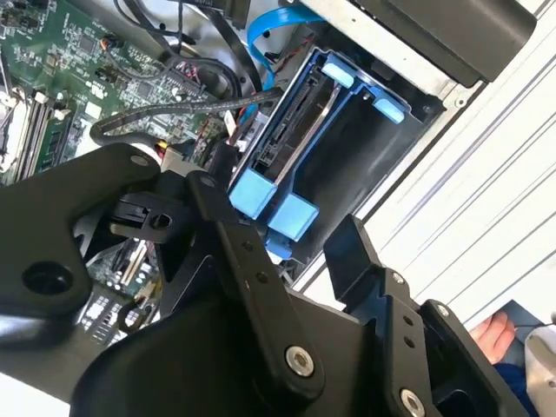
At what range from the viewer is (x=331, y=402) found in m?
0.067

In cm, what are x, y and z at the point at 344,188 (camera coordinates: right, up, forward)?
(4.7, 1.3, 23.7)

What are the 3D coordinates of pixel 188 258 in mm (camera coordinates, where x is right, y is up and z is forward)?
(-26, -15, 103)

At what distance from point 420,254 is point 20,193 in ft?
1.275

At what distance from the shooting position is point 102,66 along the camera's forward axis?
1.009 feet

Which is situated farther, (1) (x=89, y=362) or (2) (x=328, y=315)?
(2) (x=328, y=315)

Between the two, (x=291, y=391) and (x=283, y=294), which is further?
(x=283, y=294)

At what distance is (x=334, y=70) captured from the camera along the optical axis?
16.3 centimetres

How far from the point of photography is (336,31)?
167 mm

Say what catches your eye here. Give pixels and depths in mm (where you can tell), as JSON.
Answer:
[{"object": "disk", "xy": [291, 143], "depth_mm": 191}, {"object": "blue ribbon wire", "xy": [261, 26]}]

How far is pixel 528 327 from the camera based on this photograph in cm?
67.1

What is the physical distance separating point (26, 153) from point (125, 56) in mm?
145

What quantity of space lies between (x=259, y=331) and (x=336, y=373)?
22 millimetres

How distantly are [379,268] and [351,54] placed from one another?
0.105 metres

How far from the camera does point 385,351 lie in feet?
0.268

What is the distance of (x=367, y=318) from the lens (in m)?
0.108

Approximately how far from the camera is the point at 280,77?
210 millimetres

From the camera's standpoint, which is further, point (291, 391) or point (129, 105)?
point (129, 105)
